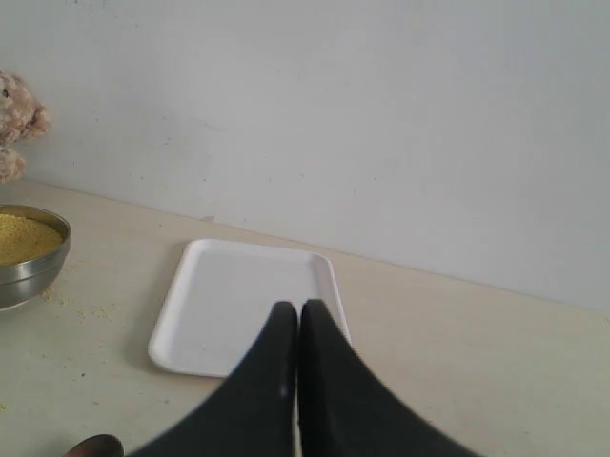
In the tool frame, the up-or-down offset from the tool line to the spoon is 187 millimeters down.
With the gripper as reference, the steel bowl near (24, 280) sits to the left.
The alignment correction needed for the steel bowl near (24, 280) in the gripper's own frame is 250 millimeters left and 140 millimeters down.
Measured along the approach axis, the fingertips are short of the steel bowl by 283 millimeters.
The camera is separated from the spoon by 319 millimeters.
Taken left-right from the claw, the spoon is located 134 millimeters left.
